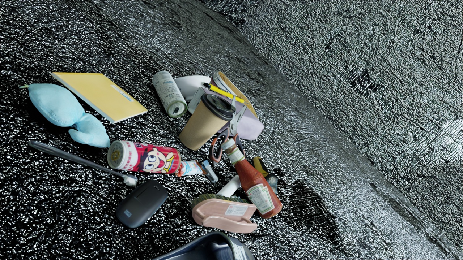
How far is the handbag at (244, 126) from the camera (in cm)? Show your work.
Edge pixels: (193, 97), (260, 134)
True size parallel to the image plane ~ 23.0 cm
Size in the image = sqrt((260 - 193)**2 + (134 - 97)**2) = 77 px
Focal length ~ 330 px
Distance from the camera = focal length * true size / size in the image = 330 * 23.0 / 77 = 98.6 cm
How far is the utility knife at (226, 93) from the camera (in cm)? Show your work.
Edge pixels: (203, 84), (244, 102)
True size parallel to the image plane ~ 13.8 cm
Size in the image = sqrt((244 - 203)**2 + (102 - 84)**2) = 45 px
Distance from the camera = focal length * true size / size in the image = 330 * 13.8 / 45 = 101.2 cm
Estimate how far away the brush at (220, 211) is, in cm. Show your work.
Edge pixels: (192, 215), (257, 224)
True size parallel to the image plane ~ 12.7 cm
Size in the image = sqrt((257 - 192)**2 + (224 - 215)**2) = 66 px
Distance from the camera = focal length * true size / size in the image = 330 * 12.7 / 66 = 63.5 cm
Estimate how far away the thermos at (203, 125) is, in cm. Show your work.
Edge pixels: (222, 97), (191, 150)
True size parallel to the image plane ~ 14.9 cm
Size in the image = sqrt((222 - 191)**2 + (150 - 97)**2) = 61 px
Distance from the camera = focal length * true size / size in the image = 330 * 14.9 / 61 = 80.6 cm
